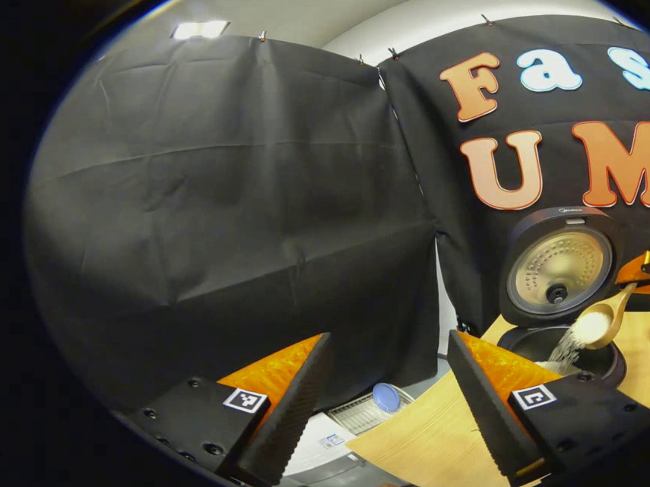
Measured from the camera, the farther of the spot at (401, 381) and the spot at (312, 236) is the spot at (401, 381).
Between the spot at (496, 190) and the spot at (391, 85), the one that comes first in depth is the spot at (496, 190).
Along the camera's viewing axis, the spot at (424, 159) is 94 cm out.
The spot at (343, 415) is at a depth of 85 cm.
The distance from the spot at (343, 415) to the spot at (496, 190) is 128 cm.
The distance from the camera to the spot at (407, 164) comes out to 97 cm.
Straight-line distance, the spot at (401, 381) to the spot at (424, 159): 129 cm.
